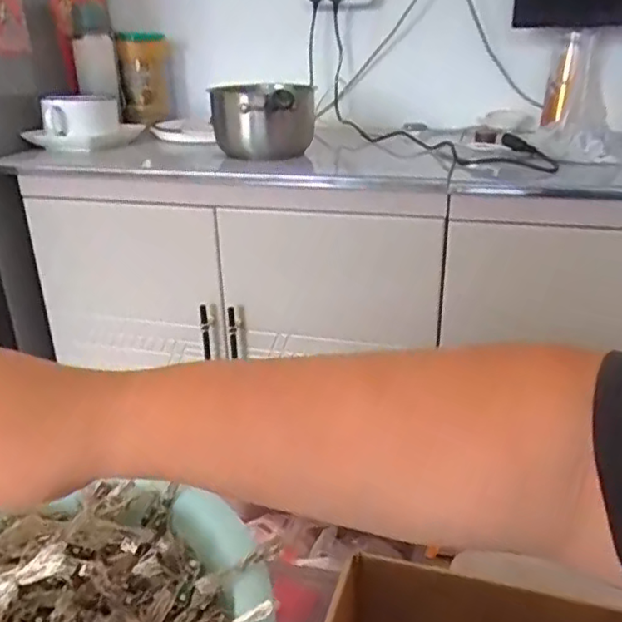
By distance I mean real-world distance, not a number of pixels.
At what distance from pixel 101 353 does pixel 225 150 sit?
0.486m

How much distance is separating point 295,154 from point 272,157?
51 mm

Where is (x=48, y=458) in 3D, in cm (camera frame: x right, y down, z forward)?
(-10.6, 6.0, 25.1)

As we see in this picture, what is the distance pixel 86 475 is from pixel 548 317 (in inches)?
40.85

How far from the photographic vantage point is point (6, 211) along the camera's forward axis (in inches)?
46.24

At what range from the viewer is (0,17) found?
1.147m

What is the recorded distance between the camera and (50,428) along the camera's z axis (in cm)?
25.0

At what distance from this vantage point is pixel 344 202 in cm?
94.0

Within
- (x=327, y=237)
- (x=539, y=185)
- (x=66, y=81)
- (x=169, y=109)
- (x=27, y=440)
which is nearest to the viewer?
(x=27, y=440)

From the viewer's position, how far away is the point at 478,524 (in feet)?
0.955

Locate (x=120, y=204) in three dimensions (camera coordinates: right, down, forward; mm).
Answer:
(-322, -181, 1051)

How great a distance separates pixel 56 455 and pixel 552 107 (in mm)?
1447

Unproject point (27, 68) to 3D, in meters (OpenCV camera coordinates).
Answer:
(-0.564, -0.481, 1.232)

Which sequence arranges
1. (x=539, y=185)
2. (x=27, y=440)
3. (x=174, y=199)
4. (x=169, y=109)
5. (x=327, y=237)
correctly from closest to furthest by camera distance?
(x=27, y=440), (x=539, y=185), (x=174, y=199), (x=327, y=237), (x=169, y=109)

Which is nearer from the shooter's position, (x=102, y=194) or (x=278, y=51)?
(x=102, y=194)

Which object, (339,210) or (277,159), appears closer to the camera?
(339,210)

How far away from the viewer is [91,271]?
115.1 cm

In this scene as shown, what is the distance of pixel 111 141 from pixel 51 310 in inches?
14.15

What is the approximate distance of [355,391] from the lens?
0.288m

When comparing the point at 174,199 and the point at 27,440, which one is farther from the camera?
the point at 174,199

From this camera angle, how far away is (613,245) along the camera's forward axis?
929 millimetres

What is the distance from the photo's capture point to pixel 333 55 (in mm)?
1418

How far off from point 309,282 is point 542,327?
468 millimetres
